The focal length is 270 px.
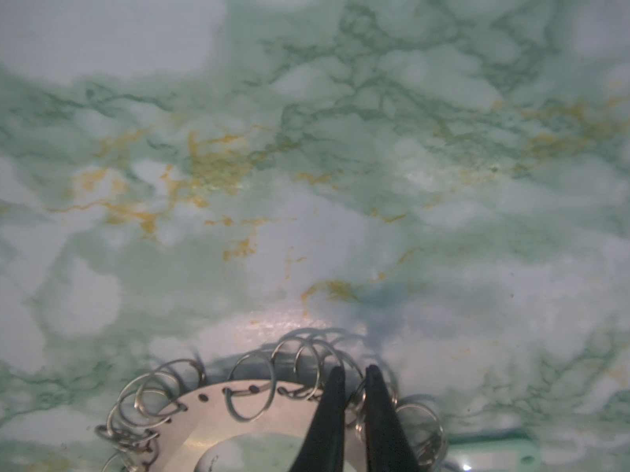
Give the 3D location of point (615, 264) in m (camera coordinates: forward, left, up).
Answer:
(0.079, -0.106, -0.010)

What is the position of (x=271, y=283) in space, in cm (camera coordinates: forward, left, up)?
(10.5, 1.6, -1.7)

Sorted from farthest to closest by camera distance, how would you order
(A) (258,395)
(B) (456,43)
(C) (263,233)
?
(A) (258,395) > (C) (263,233) > (B) (456,43)

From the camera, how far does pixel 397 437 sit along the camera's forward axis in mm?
60

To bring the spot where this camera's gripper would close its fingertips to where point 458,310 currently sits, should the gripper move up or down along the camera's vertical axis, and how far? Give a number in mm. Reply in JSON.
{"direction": "up", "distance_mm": 21}

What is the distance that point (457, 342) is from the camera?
0.099 meters

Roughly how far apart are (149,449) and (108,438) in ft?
0.066

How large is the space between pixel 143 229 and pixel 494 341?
139 millimetres

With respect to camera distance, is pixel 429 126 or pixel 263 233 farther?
pixel 263 233

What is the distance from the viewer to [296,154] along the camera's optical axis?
0.089 meters

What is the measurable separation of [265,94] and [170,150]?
0.124 ft

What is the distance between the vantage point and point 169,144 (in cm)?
9.6

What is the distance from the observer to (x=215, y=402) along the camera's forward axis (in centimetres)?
12.5

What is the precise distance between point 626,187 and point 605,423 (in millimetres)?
97

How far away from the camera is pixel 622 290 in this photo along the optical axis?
0.081 metres

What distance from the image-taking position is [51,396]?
0.143 m

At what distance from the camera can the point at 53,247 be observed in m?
0.117

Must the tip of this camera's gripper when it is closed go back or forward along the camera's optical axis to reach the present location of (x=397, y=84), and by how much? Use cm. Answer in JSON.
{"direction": "back", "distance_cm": 1.8}

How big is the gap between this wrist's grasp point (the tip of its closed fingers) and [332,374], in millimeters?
7

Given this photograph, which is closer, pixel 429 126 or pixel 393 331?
pixel 429 126

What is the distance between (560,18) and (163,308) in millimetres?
163

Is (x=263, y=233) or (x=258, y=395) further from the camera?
(x=258, y=395)

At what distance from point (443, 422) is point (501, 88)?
125 millimetres

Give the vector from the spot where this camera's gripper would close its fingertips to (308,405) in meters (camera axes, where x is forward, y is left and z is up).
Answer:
(0.013, 0.015, -0.015)

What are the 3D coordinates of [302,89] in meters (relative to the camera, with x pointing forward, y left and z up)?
(0.083, 0.003, 0.043)

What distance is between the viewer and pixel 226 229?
0.335 ft

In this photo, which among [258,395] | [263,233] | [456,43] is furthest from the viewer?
[258,395]
